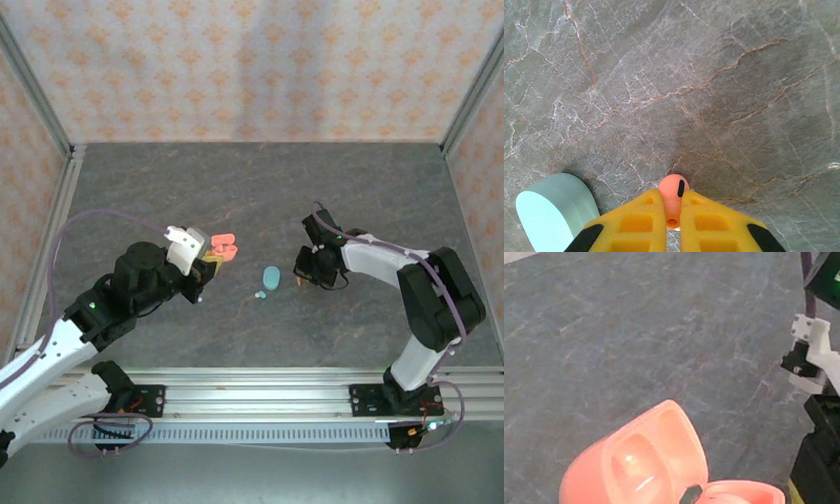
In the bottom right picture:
From where this photo was taken, how far away is point <716, 433>? [inches] No need to be exact. Leave out the unit.
18

How much more distant than point <538, 496> is point <595, 252>? [inches] No need to be exact. Leave out the unit.
11

At what distance from the camera does point <801, 460> appear? [inches] No need to be exact. Leave out the unit.
13

Can you estimate how far point <716, 433> is from point <595, 252>? [inches] No need to be exact. Leave out the unit.
13

